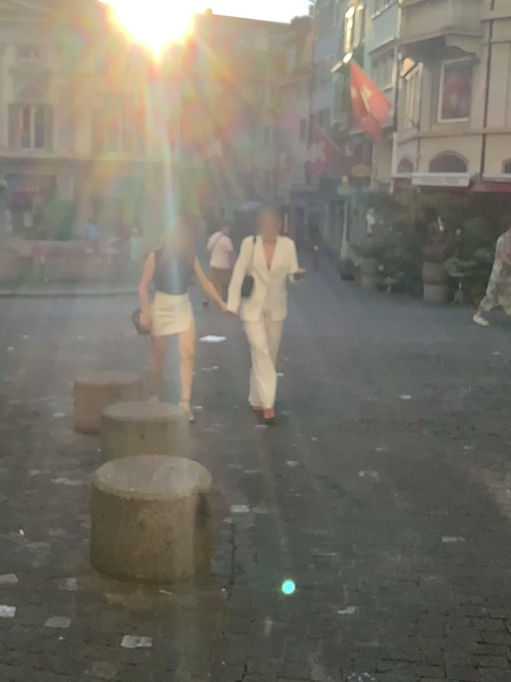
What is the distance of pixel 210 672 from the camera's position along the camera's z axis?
2770 millimetres

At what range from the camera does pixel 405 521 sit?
4.27 m

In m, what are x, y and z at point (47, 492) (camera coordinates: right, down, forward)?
(-1.04, 0.76, 4.39)

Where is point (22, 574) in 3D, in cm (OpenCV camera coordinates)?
(-89, 89, 336)

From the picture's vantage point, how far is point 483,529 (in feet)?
13.7

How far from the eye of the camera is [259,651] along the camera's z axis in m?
2.93

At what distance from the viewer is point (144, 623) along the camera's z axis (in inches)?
120

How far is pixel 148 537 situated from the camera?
11.2ft

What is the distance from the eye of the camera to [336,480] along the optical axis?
16.2 feet

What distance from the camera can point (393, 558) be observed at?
3.79m

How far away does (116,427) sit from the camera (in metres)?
4.84
